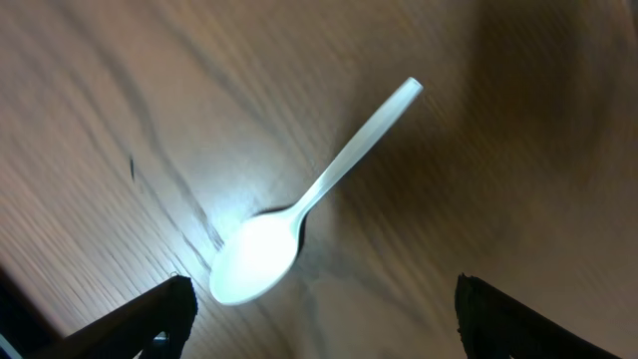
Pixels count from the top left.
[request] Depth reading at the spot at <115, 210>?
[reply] 20.2 centimeters
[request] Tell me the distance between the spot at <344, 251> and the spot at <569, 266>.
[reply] 13.3 centimeters
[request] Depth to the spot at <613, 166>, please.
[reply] 18.0 centimeters
